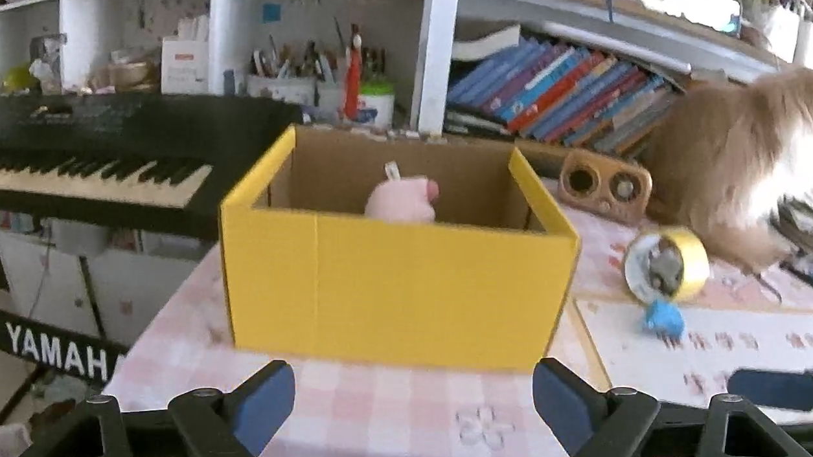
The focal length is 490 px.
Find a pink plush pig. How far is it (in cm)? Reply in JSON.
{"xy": [405, 199], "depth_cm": 44.8}
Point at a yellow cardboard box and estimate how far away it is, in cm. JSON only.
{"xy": [395, 290], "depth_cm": 31.5}
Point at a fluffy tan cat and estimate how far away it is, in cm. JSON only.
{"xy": [732, 167], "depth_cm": 59.3}
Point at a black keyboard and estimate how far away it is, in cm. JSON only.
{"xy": [58, 154], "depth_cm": 60.4}
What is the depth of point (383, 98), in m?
0.825
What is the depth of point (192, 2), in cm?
93.4
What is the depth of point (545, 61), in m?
0.788
